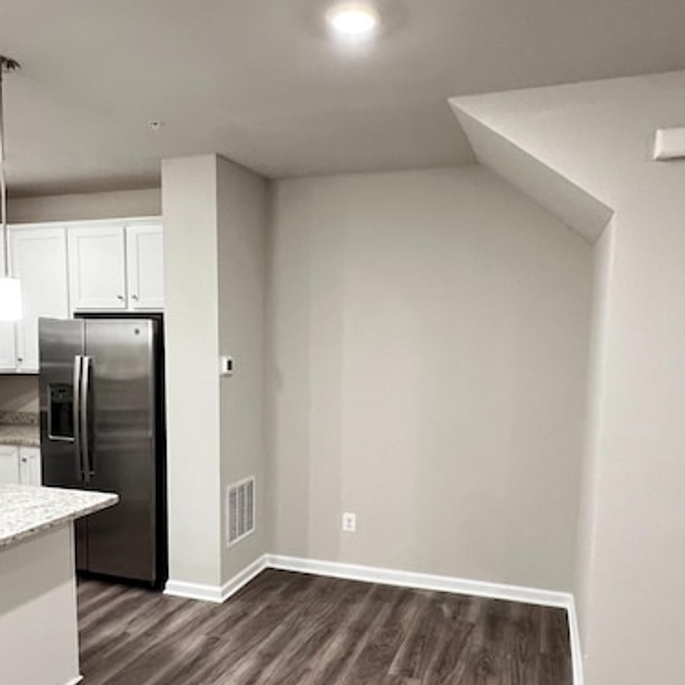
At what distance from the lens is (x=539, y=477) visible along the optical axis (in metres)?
3.85

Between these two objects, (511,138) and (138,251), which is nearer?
(511,138)

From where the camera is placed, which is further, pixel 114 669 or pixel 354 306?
pixel 354 306

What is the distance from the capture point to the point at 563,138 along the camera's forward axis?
2.79 metres

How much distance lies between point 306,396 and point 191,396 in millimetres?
867

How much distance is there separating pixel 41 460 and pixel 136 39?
9.89ft

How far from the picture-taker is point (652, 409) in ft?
8.75

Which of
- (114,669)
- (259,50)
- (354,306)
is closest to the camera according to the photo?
(259,50)

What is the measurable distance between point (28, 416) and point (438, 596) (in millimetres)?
3591

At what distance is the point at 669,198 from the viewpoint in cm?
267

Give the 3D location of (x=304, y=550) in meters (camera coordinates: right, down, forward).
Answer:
(-0.28, 1.52, 4.38)

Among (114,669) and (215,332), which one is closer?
(114,669)

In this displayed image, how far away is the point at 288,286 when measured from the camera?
4.42 metres

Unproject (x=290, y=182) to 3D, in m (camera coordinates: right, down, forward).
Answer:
(-0.36, -1.07, 4.42)

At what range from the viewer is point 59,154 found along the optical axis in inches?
153

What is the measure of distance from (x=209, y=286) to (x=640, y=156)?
2354 millimetres

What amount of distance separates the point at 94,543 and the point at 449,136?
3.37 m

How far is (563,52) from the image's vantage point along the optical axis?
8.12 ft

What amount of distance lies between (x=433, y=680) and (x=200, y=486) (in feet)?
5.87

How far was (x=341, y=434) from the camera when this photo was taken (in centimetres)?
429

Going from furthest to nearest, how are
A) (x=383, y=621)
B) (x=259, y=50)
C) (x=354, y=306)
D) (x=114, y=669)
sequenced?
(x=354, y=306) → (x=383, y=621) → (x=114, y=669) → (x=259, y=50)

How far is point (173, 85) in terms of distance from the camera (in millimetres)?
2798

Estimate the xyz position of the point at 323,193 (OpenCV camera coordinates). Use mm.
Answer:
(-134, -981, 4340)
